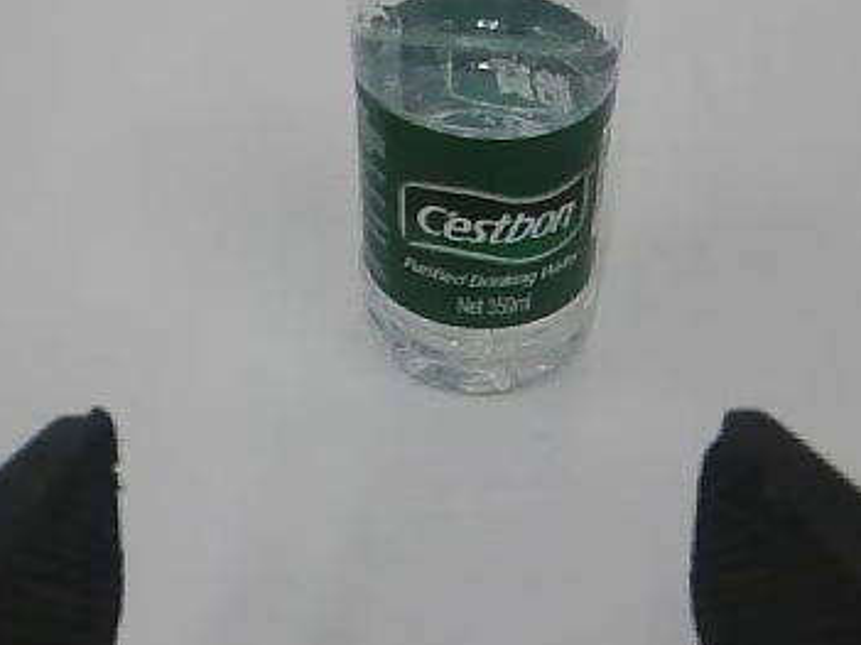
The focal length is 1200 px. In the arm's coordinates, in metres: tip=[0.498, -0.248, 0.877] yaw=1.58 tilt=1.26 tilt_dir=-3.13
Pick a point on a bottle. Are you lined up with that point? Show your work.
Bottle: at (484, 57)
Spot straight below the gripper: below the picture
Offset right in the picture: about 0.018 m
Offset up in the picture: about 0.122 m
Picture right, in the arm's axes = (cos(yaw), sin(yaw)) = (cos(1.58), sin(1.58)) = (-0.009, 1.000)
Picture up, in the arm's axes = (-sin(yaw), cos(yaw)) = (-1.000, -0.009)
Move = offset right * picture right + offset up * picture up = 0.018 * (-0.009, 1.000) + 0.122 * (-1.000, -0.009) = (-0.122, 0.017) m
New position = tip + move = (0.498, -0.248) + (-0.122, 0.017) = (0.376, -0.231) m
Distance to move = sqrt((-0.122)^2 + 0.017^2) = 0.123 m
Lined up (within 0.02 m)? 0.123 >= 0.02, so no
